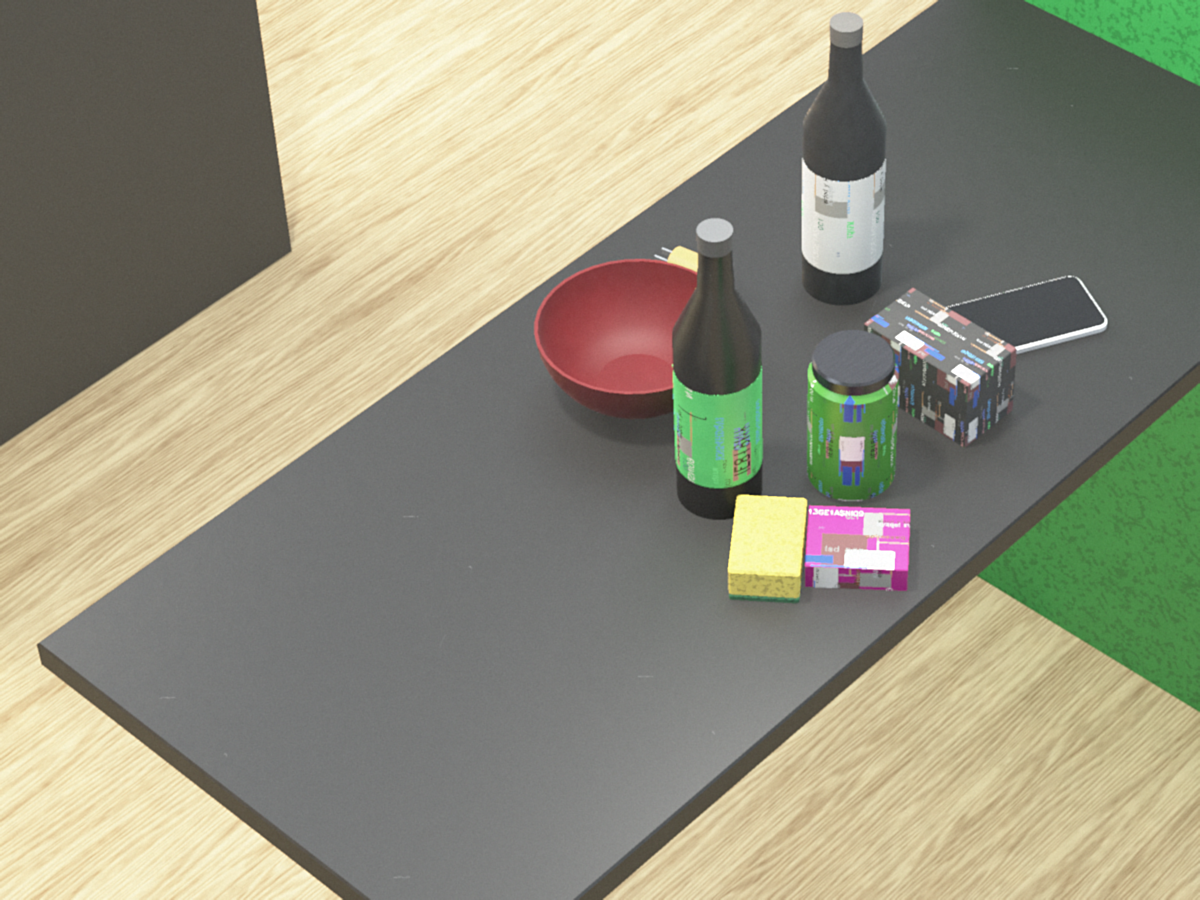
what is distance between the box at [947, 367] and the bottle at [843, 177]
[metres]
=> 0.21
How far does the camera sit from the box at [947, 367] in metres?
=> 2.80
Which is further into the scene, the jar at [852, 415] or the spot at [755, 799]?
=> spot at [755, 799]
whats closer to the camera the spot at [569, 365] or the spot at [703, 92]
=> spot at [569, 365]
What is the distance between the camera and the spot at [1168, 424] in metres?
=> 3.51
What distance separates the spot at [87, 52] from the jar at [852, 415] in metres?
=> 1.57
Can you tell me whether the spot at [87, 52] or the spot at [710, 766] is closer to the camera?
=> spot at [710, 766]
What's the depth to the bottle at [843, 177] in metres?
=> 2.87
